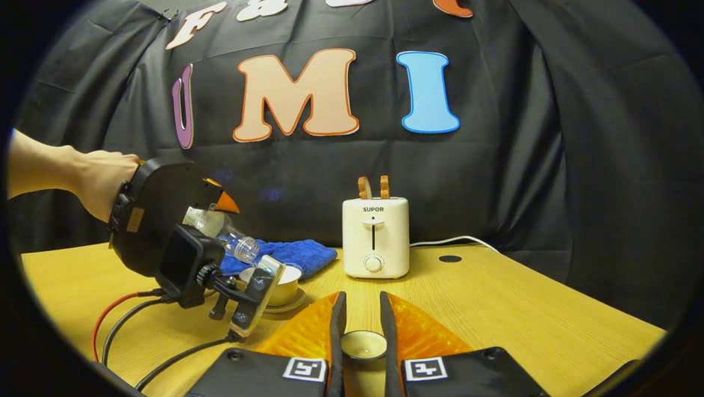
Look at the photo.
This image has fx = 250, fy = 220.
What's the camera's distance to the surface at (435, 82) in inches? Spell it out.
Twenty-four inches
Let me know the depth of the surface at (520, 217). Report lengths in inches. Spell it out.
Twenty-three inches
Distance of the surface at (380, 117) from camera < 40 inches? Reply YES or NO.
YES
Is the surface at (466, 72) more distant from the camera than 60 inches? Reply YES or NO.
NO
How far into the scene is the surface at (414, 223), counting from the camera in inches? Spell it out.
Twenty-six inches
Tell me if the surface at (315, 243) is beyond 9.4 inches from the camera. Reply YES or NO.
YES
